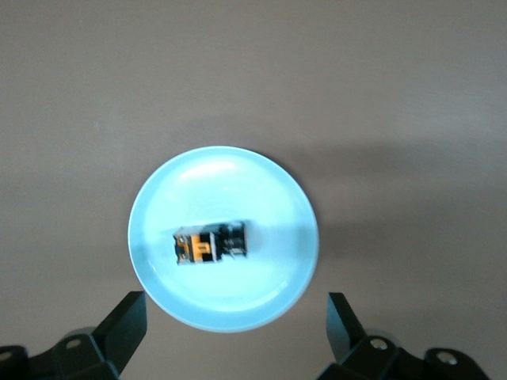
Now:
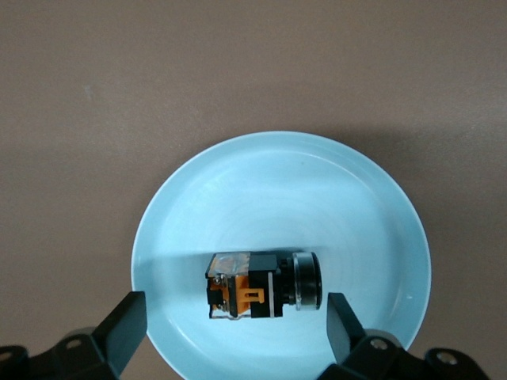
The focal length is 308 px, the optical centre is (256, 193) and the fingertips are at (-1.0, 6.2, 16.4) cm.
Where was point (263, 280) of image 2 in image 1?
[208, 237]
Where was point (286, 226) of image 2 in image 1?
[227, 207]
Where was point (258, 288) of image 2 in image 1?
[205, 242]
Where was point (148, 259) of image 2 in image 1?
[139, 232]
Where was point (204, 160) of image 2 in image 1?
[172, 166]
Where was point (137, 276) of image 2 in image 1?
[132, 243]
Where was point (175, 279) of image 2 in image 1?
[157, 244]
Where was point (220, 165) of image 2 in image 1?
[183, 169]
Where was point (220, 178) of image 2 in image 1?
[184, 178]
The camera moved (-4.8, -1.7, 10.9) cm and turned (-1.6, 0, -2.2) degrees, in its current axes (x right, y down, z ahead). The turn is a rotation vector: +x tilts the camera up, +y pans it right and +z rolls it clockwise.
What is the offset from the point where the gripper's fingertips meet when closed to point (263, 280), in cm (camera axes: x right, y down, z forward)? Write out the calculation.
Match in image 1: (208, 237)
Lens distortion: small
With the camera's turn undone = (208, 237) rotated by (1.6, 0, 2.2) degrees = (207, 226)
Disparity in x = 207 − 263 = -56 px
Pixels from centre = 207 − 256 = -49 px
Depth = (focal length × move right − pixels from centre × move ahead) / disparity = (308 × (-4.8) − (-49) × 10.9) / (-56) = (-1478.4 − (-534.1)) / (-56) = -944.3 / (-56) = 16.9 cm
Right of the camera = (x − centre x) × depth / focal length = (263 − 256) × 16.9 / 308 = 0.4 cm
Down from the camera = (y − centre y) × depth / focal length = (280 − 193) × 16.9 / 308 = 4.8 cm
Offset = (right, down, depth) − fingertips = (0.4, 4.8, 16.9) − (-1.0, 6.2, 16.4) = (1.4, -1.4, 0.5) cm
Between the fingers? maybe
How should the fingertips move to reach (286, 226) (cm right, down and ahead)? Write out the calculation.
Match in image 1: (227, 207)
Lens distortion: small
With the camera's turn undone = (227, 207) rotated by (1.6, 0, 2.2) degrees = (227, 197)
Disparity in x = 227 − 286 = -59 px
Pixels from centre = 227 − 256 = -29 px
Depth = (focal length × move right − pixels from centre × move ahead) / disparity = (308 × (-4.8) − (-29) × 10.9) / (-59) = (-1478.4 − (-316.1)) / (-59) = -1162.3 / (-59) = 19.7 cm
Right of the camera = (x − centre x) × depth / focal length = (286 − 256) × 19.7 / 308 = 1.9 cm
Down from the camera = (y − centre y) × depth / focal length = (226 − 193) × 19.7 / 308 = 2.1 cm
Offset = (right, down, depth) − fingertips = (1.9, 2.1, 19.7) − (-1.0, 6.2, 16.4) = (2.9, -4.1, 3.3) cm
Between the fingers? no
